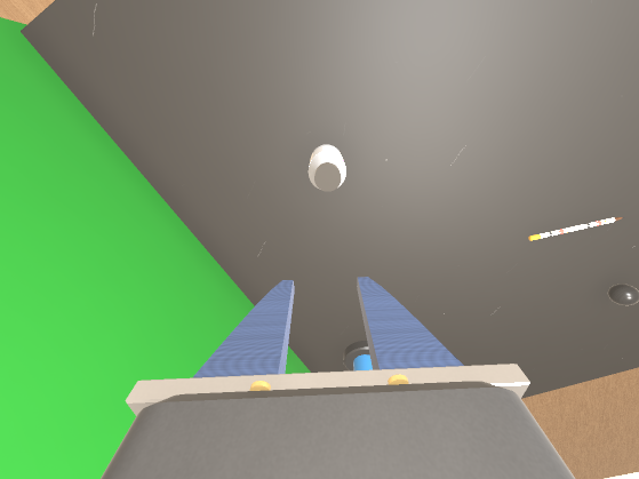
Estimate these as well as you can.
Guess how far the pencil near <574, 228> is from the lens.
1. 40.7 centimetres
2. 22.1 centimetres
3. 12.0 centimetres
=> 1.
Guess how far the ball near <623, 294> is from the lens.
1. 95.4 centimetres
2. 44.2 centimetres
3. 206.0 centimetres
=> 2.
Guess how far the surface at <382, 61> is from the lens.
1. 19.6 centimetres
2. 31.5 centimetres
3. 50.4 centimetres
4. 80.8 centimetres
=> 2.
